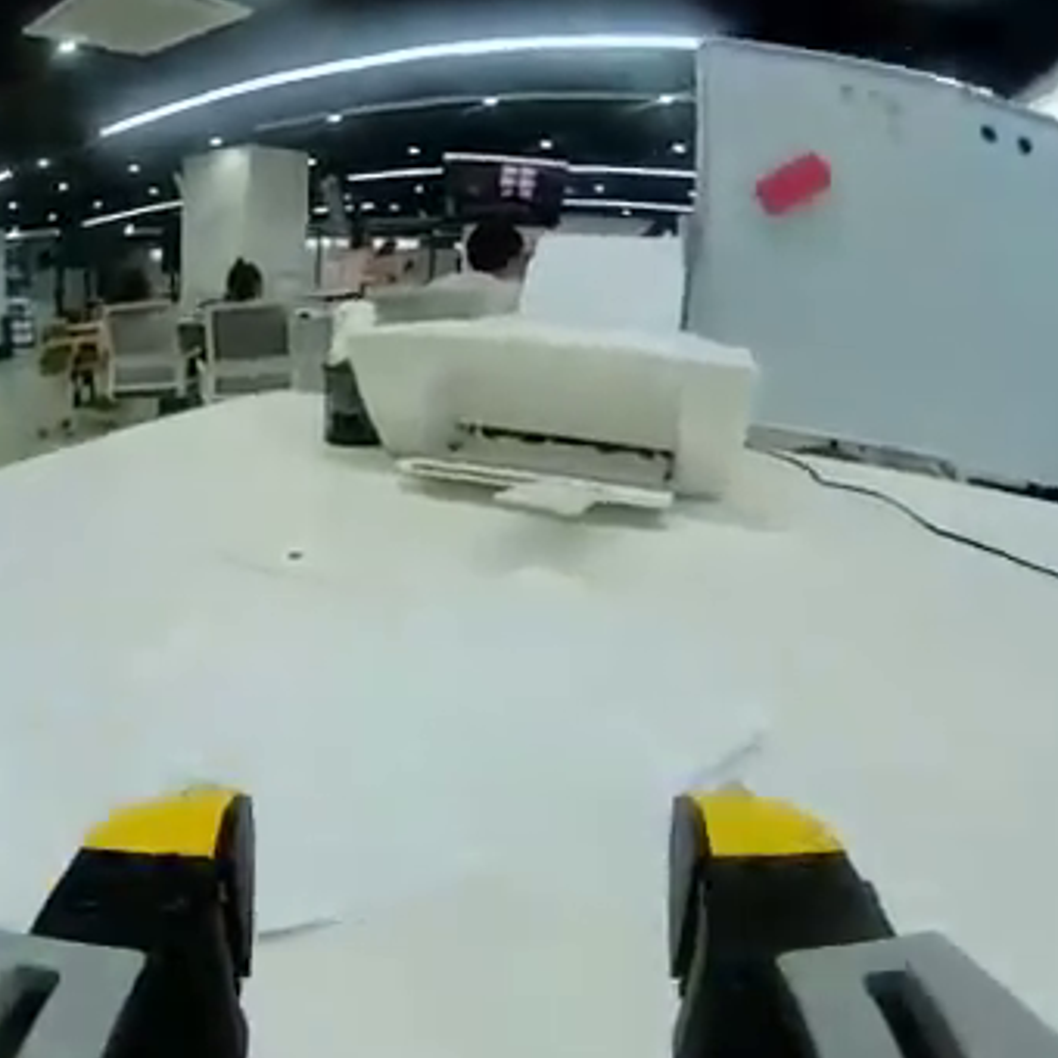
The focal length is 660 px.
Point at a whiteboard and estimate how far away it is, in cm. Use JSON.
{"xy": [959, 309], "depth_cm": 72.7}
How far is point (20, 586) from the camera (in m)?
0.401
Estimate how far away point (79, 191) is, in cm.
430.8
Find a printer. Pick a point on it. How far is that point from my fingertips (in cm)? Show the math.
Where the fingertips would meet: pixel (514, 774), depth ≈ 12.8 cm
Printer: pixel (564, 418), depth ≈ 67.6 cm
Ahead = object depth - fingertip depth = 67.6 - 12.8 = 54.8 cm
Right of the fingertips ≈ 9.9 cm
Down from the fingertips ≈ -14.8 cm
Straight-line distance = sqrt(ahead^2 + right^2 + down^2) = sqrt(54.8^2 + 9.9^2 + (-14.8)^2) = 57.6 cm
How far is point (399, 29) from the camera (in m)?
3.263
